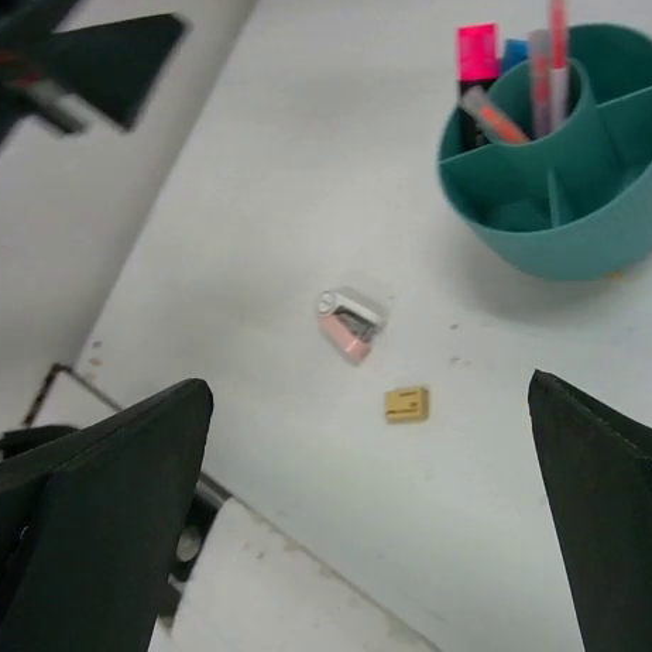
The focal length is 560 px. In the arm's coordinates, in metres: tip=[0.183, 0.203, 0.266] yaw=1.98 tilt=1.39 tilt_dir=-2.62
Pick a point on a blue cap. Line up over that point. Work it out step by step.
Blue cap: pixel (515, 48)
Where the gripper would land: (608, 507)
Offset right in the picture ≈ 0.023 m (as if seen from straight overhead; perspective puts the point's pixel left of the landing spot)
Offset up in the picture ≈ 0.260 m
Picture right, in the arm's axes = (cos(yaw), sin(yaw)) = (cos(1.98), sin(1.98)) = (-0.398, 0.917)
Picture up, in the arm's axes = (-sin(yaw), cos(yaw)) = (-0.917, -0.398)
Move = offset right × picture right + offset up × picture up = 0.023 × (-0.398, 0.917) + 0.260 × (-0.917, -0.398) = (-0.248, -0.082) m
Goal = tip + move = (0.183, 0.203) + (-0.248, -0.082) = (-0.065, 0.121) m
Distance to move = √((-0.248)² + (-0.082)²) = 0.261 m
Lined up before moving (within 0.02 m)? 0.261 ≥ 0.02, so no
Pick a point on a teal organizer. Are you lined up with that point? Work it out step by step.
Teal organizer: pixel (575, 203)
Where the gripper would land: (608, 507)
Offset right in the picture ≈ 0.028 m (as if seen from straight overhead; perspective puts the point's pixel left of the landing spot)
Offset up in the picture ≈ 0.172 m
Picture right, in the arm's axes = (cos(yaw), sin(yaw)) = (cos(1.98), sin(1.98)) = (-0.398, 0.917)
Picture up, in the arm's axes = (-sin(yaw), cos(yaw)) = (-0.917, -0.398)
Move = offset right × picture right + offset up × picture up = 0.028 × (-0.398, 0.917) + 0.172 × (-0.917, -0.398) = (-0.169, -0.043) m
Goal = tip + move = (0.183, 0.203) + (-0.169, -0.043) = (0.014, 0.160) m
Distance to move = √((-0.169)² + (-0.043)²) = 0.174 m
Lined up (within 0.02 m)? 0.174 ≥ 0.02, so no
